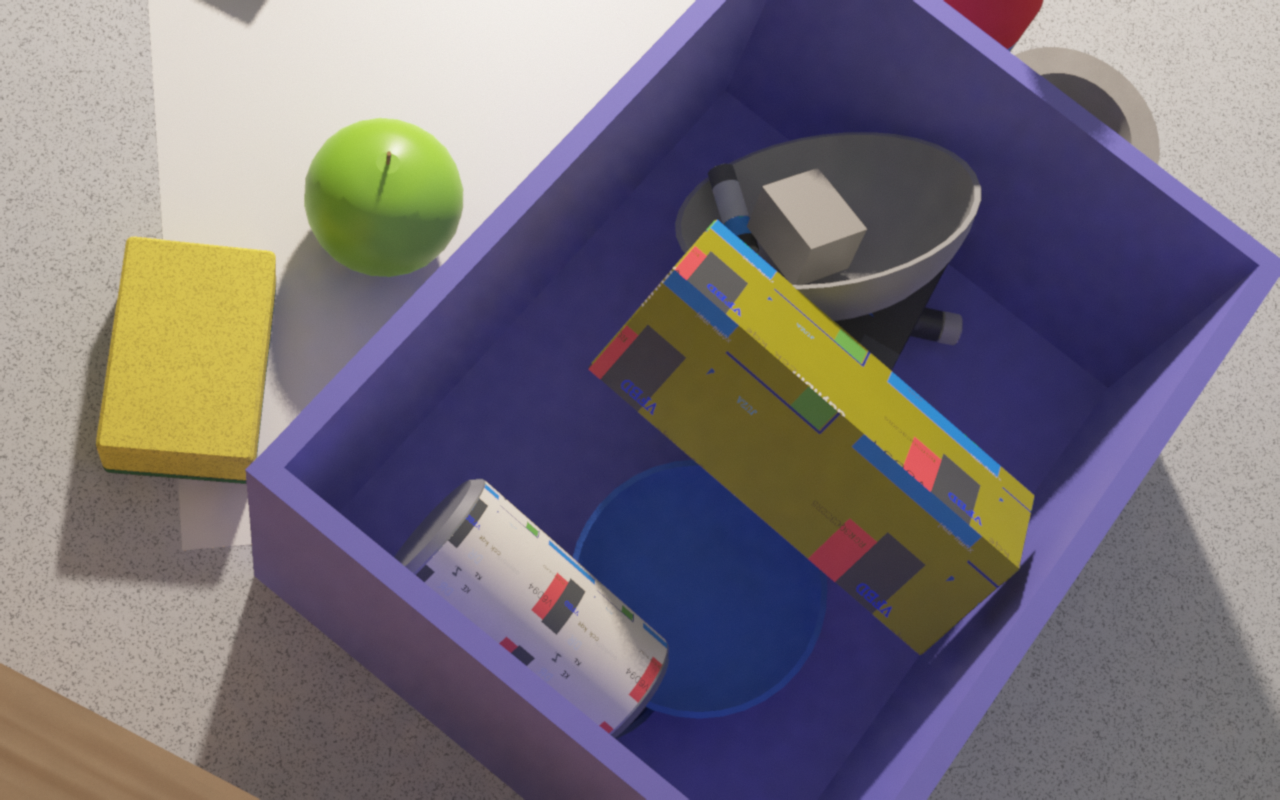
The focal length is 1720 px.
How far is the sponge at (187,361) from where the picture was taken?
84.7 cm

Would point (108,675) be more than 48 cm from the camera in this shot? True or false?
True

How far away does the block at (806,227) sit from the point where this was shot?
85.5 cm

